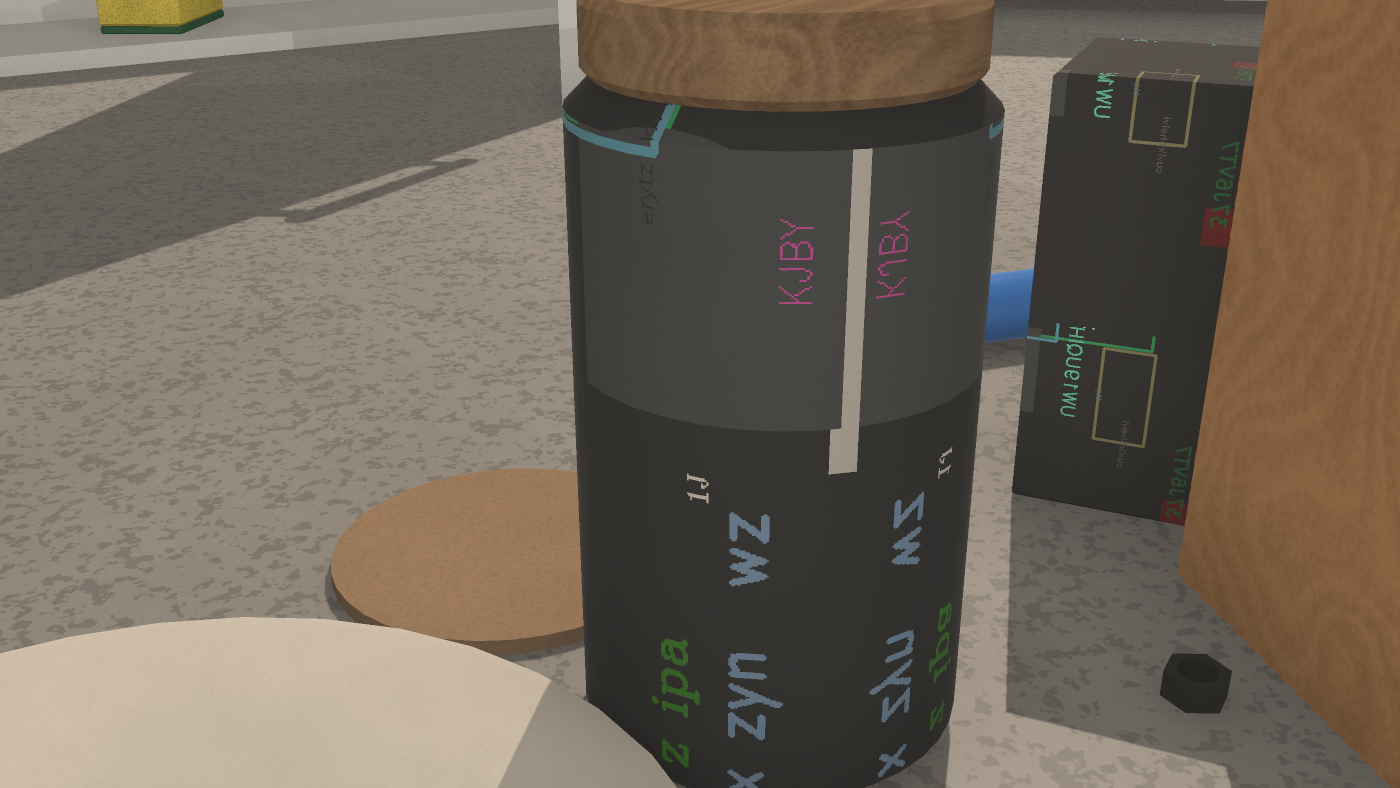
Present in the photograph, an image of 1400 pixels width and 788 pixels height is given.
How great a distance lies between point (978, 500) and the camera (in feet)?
1.266

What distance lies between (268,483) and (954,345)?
23.4 cm

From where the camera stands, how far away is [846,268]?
220 mm

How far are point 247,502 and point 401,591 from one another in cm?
7.7

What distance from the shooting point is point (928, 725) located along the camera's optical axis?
271mm

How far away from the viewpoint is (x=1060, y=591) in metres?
0.341

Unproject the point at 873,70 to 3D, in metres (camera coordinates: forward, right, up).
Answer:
(0.212, 0.027, 0.050)

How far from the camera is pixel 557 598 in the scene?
0.331 m

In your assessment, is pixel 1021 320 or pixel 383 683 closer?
pixel 383 683

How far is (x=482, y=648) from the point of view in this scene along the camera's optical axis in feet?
1.033

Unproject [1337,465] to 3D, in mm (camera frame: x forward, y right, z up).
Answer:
(282, 131, -15)

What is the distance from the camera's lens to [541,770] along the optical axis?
0.258m

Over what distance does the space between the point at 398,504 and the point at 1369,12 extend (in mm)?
261

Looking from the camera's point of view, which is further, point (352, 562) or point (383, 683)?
point (352, 562)

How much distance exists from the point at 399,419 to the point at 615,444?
207 millimetres

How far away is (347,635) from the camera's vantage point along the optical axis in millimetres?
295

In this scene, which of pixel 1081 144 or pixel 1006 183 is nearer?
pixel 1081 144
